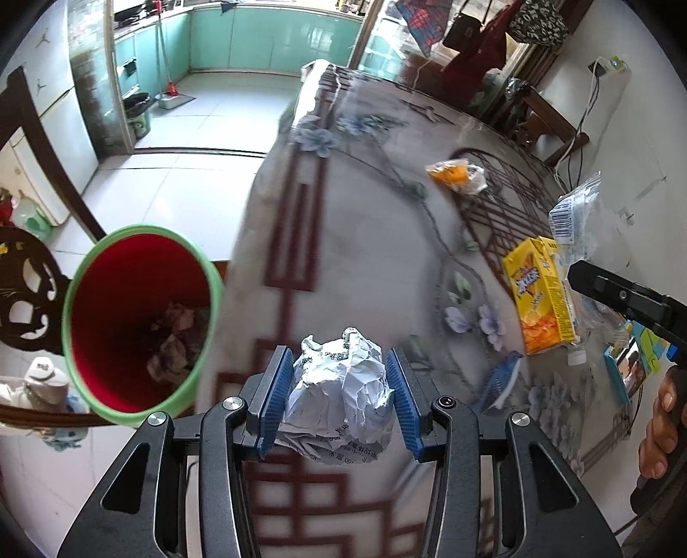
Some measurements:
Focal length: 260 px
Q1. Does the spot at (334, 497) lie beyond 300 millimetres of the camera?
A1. no

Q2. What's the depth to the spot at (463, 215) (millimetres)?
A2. 319 millimetres

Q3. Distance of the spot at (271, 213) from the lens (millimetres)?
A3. 238 millimetres

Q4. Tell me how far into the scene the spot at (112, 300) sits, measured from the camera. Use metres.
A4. 0.289 metres

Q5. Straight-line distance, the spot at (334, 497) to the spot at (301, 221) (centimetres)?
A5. 23.7 centimetres

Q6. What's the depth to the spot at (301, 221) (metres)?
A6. 0.242 metres

